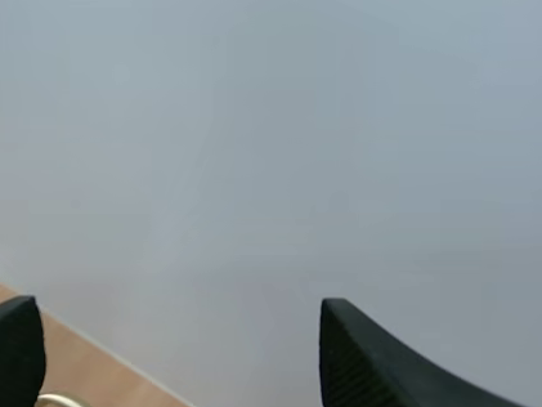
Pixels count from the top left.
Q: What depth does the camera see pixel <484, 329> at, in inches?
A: 10.4
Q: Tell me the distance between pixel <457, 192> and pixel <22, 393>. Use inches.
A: 7.9
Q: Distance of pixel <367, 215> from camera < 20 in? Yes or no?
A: yes
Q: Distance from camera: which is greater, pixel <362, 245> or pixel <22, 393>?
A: pixel <362, 245>
